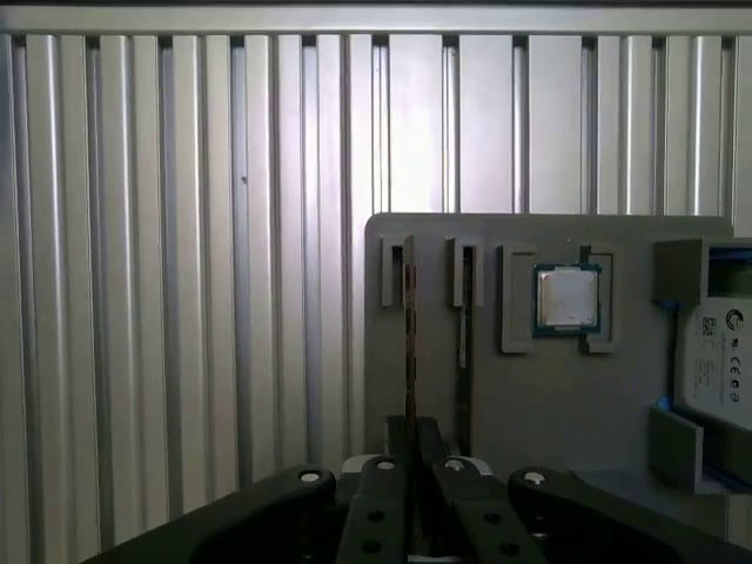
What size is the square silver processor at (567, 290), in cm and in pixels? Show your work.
True size: about 3.2 cm
Edges: (567, 267), (567, 328)
Apparent size = 328 - 267 = 61 px
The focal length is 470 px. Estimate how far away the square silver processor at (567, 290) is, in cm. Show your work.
Distance from the camera = focal length * true size / apparent size = 470 * 3.2 / 61 = 24.7 cm
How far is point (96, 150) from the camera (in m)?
0.25
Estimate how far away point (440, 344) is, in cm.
25.0
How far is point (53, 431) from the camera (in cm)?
25.7
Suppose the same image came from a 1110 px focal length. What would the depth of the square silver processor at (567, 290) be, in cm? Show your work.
Distance from the camera = focal length * true size / apparent size = 1110 * 3.2 / 61 = 58.2 cm
